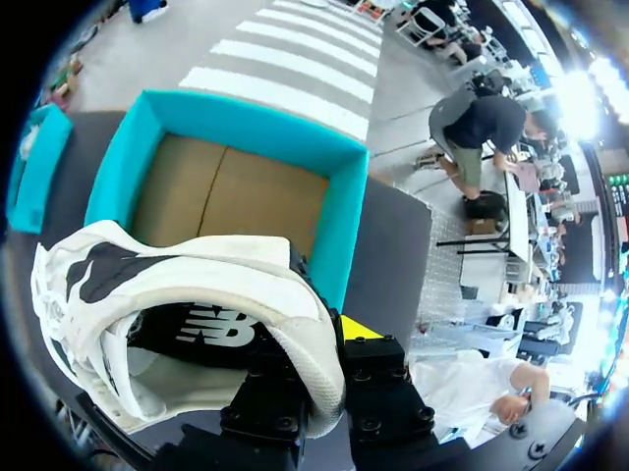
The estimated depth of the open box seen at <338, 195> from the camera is 33.5 cm.
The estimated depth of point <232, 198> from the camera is 32.8 cm.
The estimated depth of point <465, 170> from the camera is 110.8 cm.
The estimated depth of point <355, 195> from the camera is 28.0 cm.
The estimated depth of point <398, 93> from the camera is 161.5 cm.
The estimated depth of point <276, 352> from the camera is 7.6 cm.
